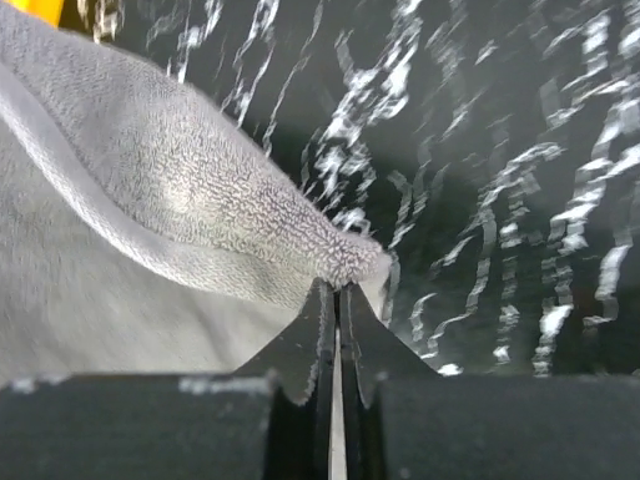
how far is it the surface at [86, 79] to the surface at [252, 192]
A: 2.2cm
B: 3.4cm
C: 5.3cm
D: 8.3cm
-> D
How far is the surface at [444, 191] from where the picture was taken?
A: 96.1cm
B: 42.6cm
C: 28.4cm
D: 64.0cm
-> B
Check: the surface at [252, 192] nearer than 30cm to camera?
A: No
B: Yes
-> B
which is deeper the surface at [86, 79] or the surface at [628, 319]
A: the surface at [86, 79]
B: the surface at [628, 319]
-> B
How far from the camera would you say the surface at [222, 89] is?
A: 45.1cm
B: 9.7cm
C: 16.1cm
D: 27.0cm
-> A
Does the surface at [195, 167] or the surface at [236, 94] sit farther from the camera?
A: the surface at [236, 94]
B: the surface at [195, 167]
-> A
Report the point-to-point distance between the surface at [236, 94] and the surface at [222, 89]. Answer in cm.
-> 1.4cm
